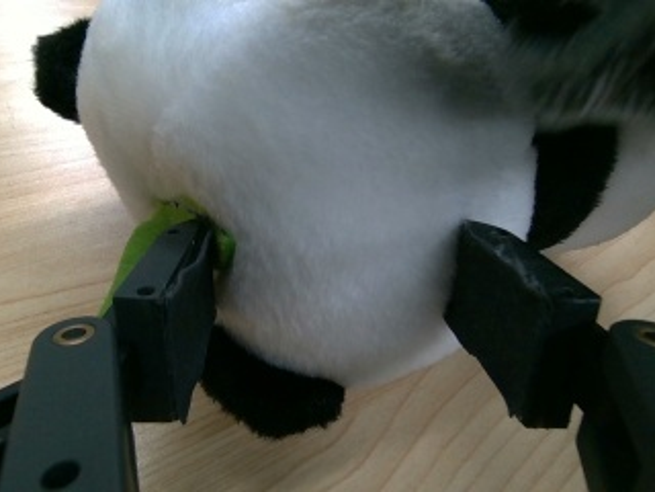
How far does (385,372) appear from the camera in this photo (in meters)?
0.11

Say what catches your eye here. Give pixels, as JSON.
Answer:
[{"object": "green tag", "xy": [144, 240]}]

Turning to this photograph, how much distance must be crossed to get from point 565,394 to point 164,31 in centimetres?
10.3

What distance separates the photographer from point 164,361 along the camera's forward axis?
0.07 m

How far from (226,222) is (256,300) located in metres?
0.02

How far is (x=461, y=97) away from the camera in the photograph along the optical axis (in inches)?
3.78

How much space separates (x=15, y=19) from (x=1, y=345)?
0.21 meters

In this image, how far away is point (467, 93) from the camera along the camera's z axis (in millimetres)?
96

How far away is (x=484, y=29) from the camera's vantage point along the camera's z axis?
9.2cm

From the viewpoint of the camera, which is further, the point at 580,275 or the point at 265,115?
the point at 580,275

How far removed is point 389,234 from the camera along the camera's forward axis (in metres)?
0.10

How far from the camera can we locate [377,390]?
158 millimetres

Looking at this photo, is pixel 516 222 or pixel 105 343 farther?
pixel 516 222

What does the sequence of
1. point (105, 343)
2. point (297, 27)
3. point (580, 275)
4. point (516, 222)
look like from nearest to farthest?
point (105, 343), point (297, 27), point (516, 222), point (580, 275)

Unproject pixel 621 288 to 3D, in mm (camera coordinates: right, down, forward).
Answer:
(155, 22, 250)

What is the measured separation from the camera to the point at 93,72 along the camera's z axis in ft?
0.34

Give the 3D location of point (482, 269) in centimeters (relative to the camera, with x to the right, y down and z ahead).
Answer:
(2.8, 0.4, 8.3)

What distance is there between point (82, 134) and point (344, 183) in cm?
15.8
